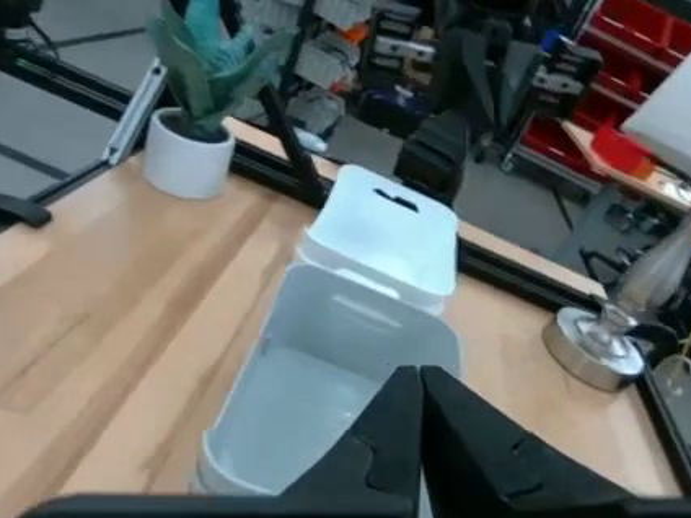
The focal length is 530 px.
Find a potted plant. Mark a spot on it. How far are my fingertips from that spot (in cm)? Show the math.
Where the fingertips would meet: at (418, 386), depth ≈ 10.9 cm
Potted plant: at (220, 67), depth ≈ 54.4 cm
Ahead = object depth - fingertip depth = 54.4 - 10.9 = 43.5 cm
Right of the fingertips ≈ -16.2 cm
Down from the fingertips ≈ -25.4 cm
Total distance = √(ahead² + right² + down²) = √(43.5² + (-16.2)² + (-25.4)²) = 52.9 cm
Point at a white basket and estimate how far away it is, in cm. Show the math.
Position in the image: (380, 241)
Edge pixels: (324, 210), (454, 265)
Size in the image = √((454 - 324)² + (265 - 210)²) = 141 px
True size ≈ 13.4 cm
Distance from the camera = focal length · true size / size in the image = 530 · 13.4 / 141 = 50.4 cm
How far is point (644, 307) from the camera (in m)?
0.628
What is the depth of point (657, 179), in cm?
236.7
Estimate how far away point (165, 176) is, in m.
0.607
